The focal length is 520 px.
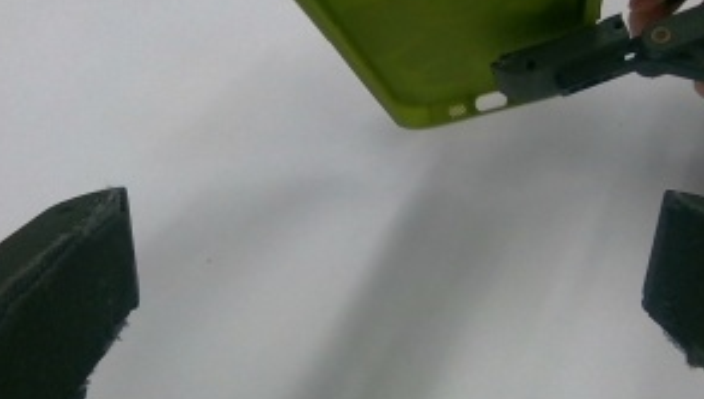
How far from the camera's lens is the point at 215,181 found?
0.235 meters

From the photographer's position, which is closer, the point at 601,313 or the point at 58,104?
the point at 601,313

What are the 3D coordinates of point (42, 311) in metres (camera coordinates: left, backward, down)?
(0.038, -0.063, 0.014)

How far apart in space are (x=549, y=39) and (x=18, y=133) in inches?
9.18

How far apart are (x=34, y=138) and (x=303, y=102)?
0.424 ft

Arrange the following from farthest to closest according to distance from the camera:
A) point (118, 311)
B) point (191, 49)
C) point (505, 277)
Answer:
point (191, 49), point (505, 277), point (118, 311)

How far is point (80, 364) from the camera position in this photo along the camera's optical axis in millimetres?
72

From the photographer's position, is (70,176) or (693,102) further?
(693,102)

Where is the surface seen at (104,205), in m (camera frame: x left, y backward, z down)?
(0.038, -0.079, 0.001)

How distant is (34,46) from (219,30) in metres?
0.099

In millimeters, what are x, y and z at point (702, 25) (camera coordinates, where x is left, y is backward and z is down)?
(-97, -142, -48)

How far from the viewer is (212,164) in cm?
24.0

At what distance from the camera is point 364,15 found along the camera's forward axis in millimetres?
145

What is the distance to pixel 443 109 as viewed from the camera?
203 millimetres

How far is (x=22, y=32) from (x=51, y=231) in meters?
0.269

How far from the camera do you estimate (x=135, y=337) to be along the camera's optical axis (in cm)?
19.2

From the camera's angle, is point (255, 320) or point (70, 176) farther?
point (70, 176)

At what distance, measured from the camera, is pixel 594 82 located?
0.163 m

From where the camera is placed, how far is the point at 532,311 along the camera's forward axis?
0.709ft

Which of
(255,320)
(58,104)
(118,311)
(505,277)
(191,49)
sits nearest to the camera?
(118,311)

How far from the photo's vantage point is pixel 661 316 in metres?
0.083

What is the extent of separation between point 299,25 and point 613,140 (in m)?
0.187

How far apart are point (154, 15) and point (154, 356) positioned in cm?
20.2
